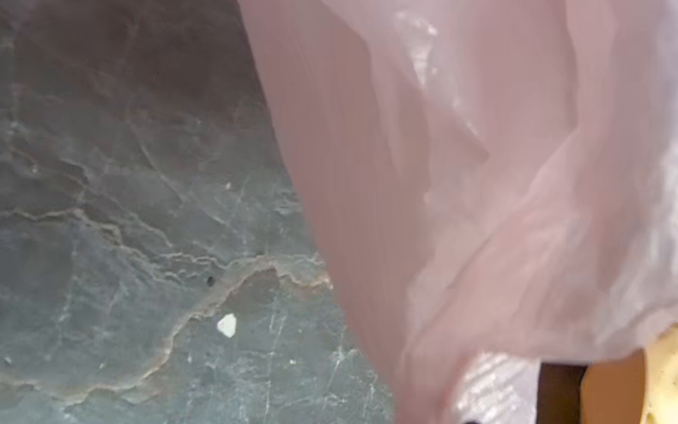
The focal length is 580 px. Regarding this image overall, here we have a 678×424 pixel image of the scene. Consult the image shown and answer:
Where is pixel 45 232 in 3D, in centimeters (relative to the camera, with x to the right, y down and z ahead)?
(-6.7, 0.3, 15.4)

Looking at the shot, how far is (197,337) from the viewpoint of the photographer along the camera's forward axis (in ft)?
0.596

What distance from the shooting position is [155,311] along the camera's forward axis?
0.173 meters

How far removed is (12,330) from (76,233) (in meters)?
0.023

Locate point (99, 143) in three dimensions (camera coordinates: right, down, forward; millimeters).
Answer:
(-58, -17, 158)

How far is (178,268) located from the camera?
0.574ft

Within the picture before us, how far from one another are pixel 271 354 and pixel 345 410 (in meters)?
0.040

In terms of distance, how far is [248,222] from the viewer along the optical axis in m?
0.185

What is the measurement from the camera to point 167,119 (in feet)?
0.547

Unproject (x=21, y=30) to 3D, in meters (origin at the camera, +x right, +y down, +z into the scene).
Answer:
(-0.071, -0.040, 0.144)

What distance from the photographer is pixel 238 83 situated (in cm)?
17.6

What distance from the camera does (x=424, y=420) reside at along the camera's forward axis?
0.091 meters

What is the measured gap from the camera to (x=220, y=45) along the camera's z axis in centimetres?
17.1

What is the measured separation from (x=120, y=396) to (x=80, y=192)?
5.1 centimetres

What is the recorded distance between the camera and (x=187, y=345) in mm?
180

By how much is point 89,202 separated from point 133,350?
39 mm
